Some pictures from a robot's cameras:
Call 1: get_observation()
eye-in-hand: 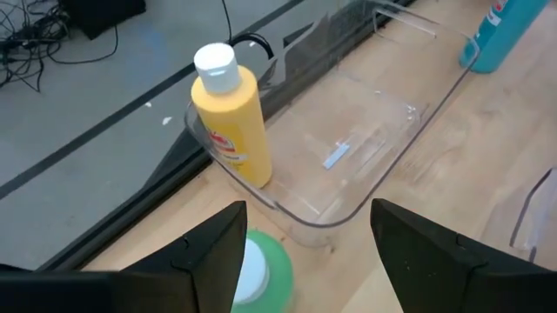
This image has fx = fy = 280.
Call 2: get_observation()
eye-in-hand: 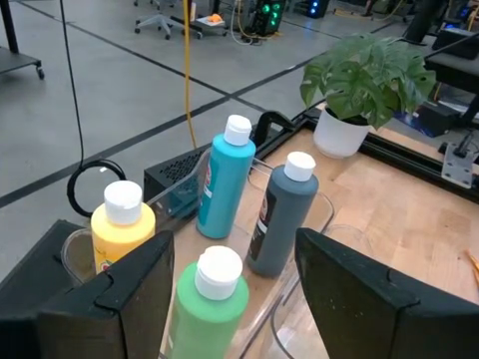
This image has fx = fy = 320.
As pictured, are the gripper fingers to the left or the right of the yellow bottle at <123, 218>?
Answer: Right
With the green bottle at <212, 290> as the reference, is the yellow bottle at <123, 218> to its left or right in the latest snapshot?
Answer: Left
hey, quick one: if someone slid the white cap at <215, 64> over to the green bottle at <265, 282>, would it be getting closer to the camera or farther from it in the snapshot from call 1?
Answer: Closer
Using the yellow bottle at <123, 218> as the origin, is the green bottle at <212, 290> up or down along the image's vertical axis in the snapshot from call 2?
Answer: Down
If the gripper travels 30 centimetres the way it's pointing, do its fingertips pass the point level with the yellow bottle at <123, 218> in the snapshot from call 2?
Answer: Yep
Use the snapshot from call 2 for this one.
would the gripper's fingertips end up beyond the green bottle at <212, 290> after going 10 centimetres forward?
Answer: Yep
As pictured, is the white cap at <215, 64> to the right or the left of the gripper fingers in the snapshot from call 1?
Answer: Left
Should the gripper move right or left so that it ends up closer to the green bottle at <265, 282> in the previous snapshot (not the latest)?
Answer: Left
